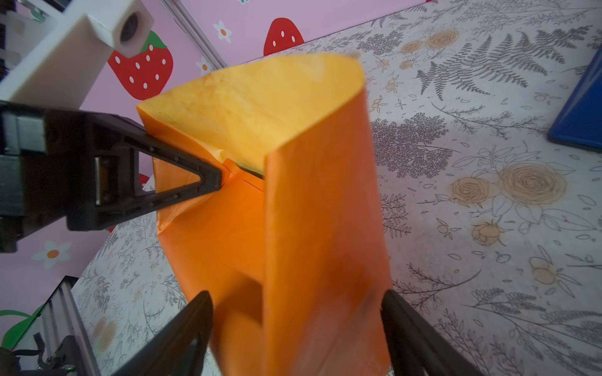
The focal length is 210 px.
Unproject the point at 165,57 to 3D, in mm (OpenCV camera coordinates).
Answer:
(-401, -357, 639)

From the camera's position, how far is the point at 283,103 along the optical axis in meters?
0.093

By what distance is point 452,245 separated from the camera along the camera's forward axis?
7.25 inches

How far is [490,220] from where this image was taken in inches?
7.09

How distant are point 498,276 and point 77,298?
2.303 ft

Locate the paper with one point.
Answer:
(309, 228)

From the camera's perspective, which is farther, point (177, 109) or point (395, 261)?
point (395, 261)

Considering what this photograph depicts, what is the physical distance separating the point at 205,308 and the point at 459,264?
194mm

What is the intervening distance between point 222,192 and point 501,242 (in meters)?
0.225

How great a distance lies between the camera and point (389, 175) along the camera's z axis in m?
0.245

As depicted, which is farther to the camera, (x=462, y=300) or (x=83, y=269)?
(x=83, y=269)

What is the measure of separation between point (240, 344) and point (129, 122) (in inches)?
5.96

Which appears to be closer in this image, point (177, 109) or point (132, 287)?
point (177, 109)

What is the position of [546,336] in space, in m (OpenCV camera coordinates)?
(0.161, 0.093, 0.137)

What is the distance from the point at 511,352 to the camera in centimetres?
14.0

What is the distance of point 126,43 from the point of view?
13.1 cm

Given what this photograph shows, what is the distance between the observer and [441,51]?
11.88 inches

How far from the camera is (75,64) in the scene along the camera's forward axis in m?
0.122
